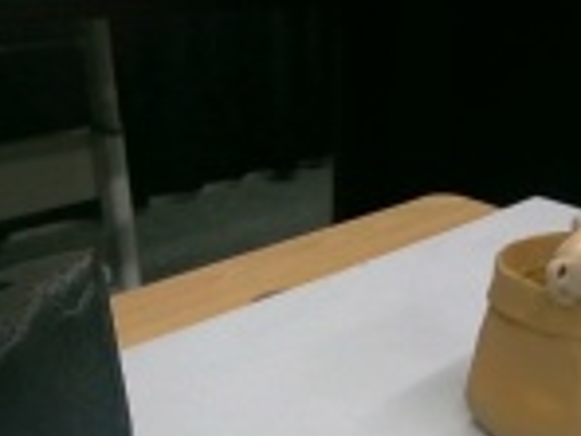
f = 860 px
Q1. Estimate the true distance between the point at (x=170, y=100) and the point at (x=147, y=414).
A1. Between the point at (x=170, y=100) and the point at (x=147, y=414), the distance is 201.9 cm.

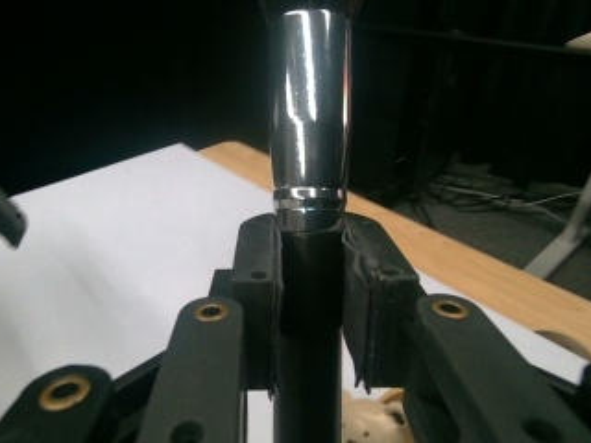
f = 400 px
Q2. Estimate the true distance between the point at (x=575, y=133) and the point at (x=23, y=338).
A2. Between the point at (x=575, y=133) and the point at (x=23, y=338), the distance is 195.1 cm.

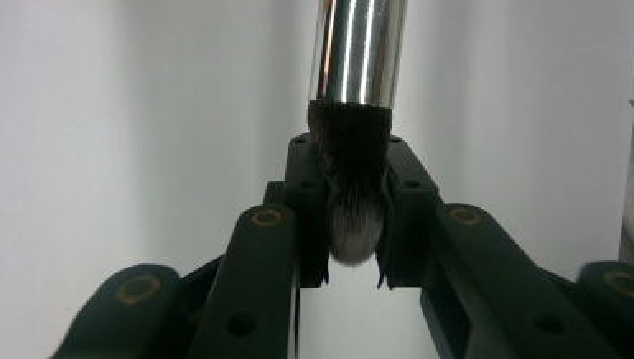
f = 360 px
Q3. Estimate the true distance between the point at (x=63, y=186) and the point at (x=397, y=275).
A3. Between the point at (x=63, y=186) and the point at (x=397, y=275), the distance is 20.0 cm.

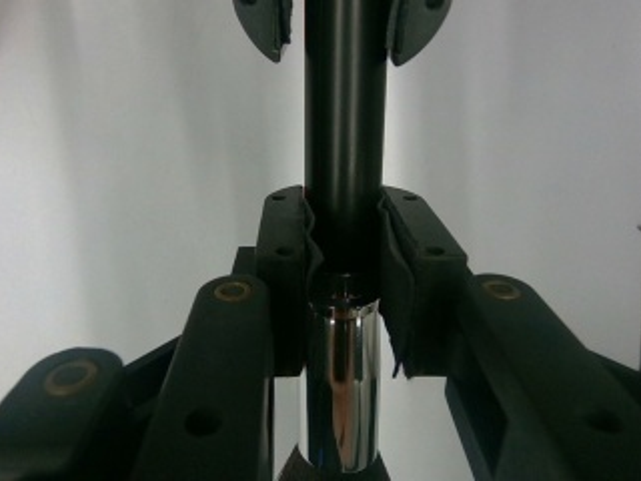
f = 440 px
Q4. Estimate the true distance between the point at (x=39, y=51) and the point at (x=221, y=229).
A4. Between the point at (x=39, y=51) and the point at (x=221, y=229), the distance is 11.2 cm.

